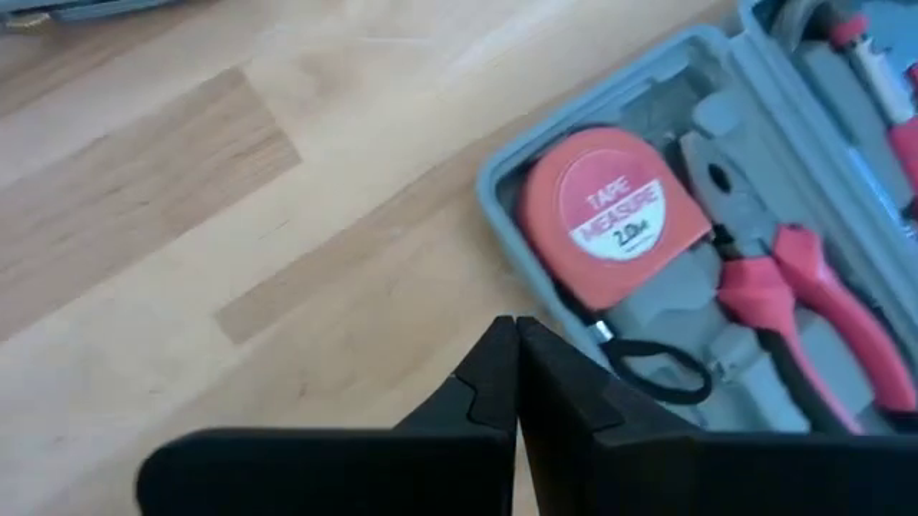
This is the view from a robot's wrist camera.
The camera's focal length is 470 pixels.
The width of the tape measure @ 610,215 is 61 mm.
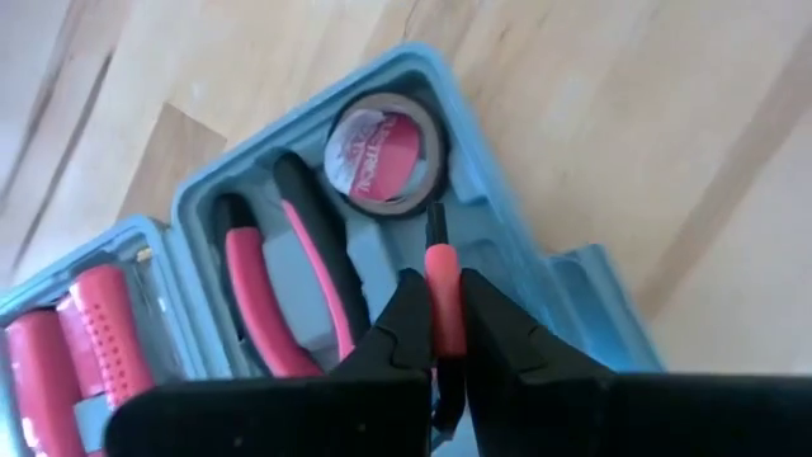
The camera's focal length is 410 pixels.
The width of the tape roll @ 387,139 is 40 mm.
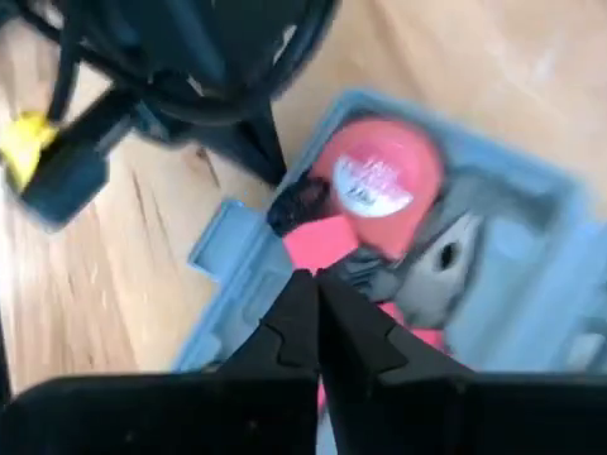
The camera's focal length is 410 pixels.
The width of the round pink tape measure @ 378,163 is 55 mm.
